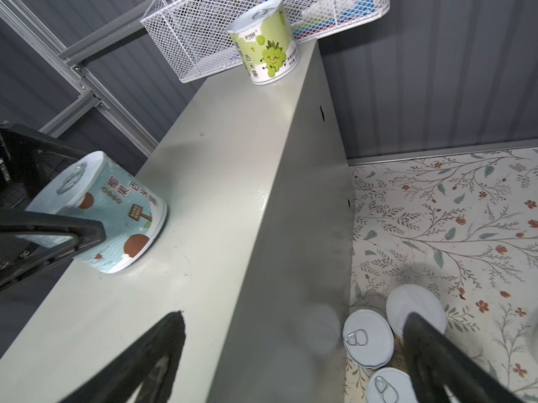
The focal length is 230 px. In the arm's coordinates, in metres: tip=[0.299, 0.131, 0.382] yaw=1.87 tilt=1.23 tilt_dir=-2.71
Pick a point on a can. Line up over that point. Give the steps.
Can: at (261, 34)
Going straight down, the gripper lands at: (371, 387)
Error right in the picture ~ -0.020 m
Error up in the picture ~ 0.276 m
Picture right, in the arm's axes = (cos(yaw), sin(yaw)) = (cos(1.87), sin(1.87)) = (-0.295, 0.956)
Picture up, in the arm's axes = (-sin(yaw), cos(yaw)) = (-0.956, -0.295)
Move = error right * picture right + error up * picture up = -0.020 * (-0.295, 0.956) + 0.276 * (-0.956, -0.295) = (-0.258, -0.101) m
Goal = tip + move = (0.299, 0.131) + (-0.258, -0.101) = (0.041, 0.030) m
Distance to move = sqrt((-0.258)**2 + (-0.101)**2) = 0.277 m
Lined up already (within 0.02 m)? 0.277 >= 0.02, so no
